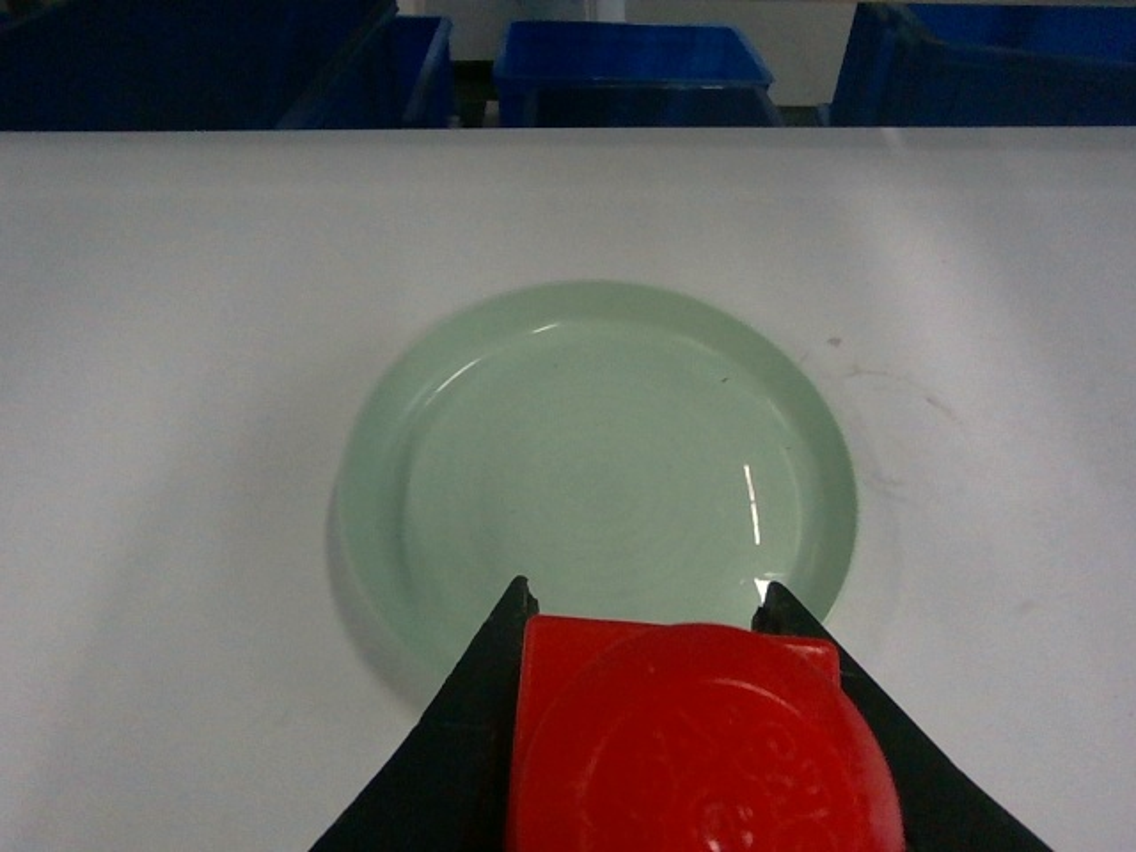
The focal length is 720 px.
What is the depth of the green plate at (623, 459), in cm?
26.4
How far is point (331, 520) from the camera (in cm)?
25.9
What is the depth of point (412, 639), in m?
0.220
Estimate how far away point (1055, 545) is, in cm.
26.4
